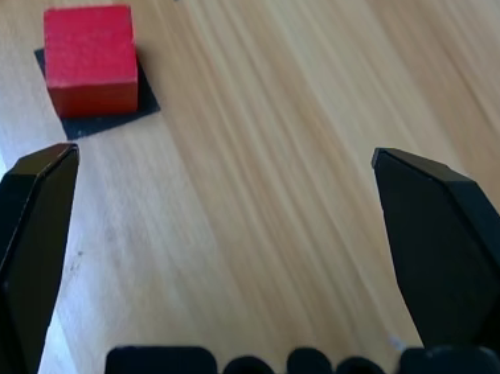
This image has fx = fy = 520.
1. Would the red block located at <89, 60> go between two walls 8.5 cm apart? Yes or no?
Yes.
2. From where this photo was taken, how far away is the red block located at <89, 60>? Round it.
Around 9 in.
